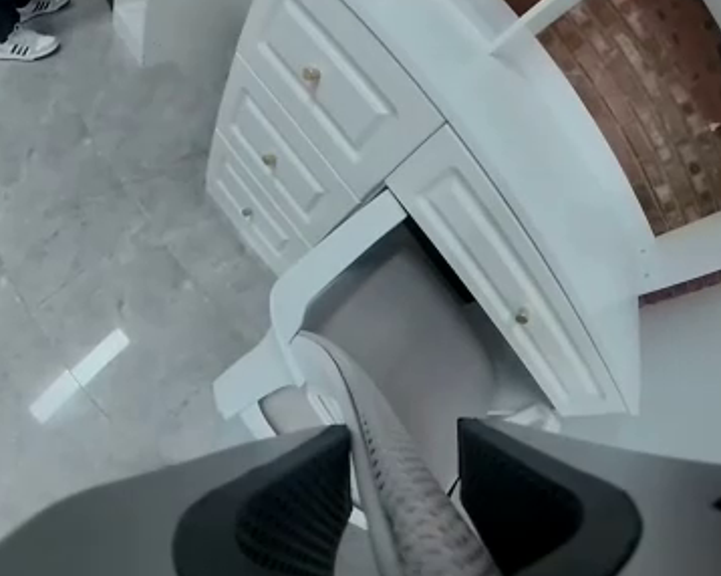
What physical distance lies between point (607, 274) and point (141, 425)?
108.3 cm

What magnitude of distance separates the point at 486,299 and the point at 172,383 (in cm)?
76.1

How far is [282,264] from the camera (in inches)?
33.32

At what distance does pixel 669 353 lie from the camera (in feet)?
2.138

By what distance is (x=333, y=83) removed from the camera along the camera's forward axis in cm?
39.3

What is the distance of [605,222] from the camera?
1.847ft

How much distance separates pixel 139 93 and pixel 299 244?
2.755 feet

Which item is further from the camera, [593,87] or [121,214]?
[121,214]

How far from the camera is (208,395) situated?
29.52 inches

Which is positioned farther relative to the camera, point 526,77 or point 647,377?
point 647,377

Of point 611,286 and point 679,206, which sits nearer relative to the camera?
point 611,286

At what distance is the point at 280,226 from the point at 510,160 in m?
0.534

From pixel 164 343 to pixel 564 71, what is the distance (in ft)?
4.271

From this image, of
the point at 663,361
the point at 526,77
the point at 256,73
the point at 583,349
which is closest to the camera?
the point at 583,349

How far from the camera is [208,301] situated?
2.676 feet

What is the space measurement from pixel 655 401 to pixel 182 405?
1.272 m

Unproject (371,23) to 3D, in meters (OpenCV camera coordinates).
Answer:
(0.004, -0.329, 0.304)

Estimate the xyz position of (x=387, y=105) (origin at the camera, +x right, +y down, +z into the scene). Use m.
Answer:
(0.032, -0.244, 0.366)

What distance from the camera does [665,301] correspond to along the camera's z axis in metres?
0.782

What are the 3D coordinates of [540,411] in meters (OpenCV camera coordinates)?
(0.390, 0.282, 0.580)

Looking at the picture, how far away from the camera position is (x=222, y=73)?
1.015m

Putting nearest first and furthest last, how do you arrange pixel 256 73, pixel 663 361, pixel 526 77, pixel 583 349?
pixel 583 349
pixel 256 73
pixel 526 77
pixel 663 361

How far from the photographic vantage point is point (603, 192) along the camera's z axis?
25.40 inches
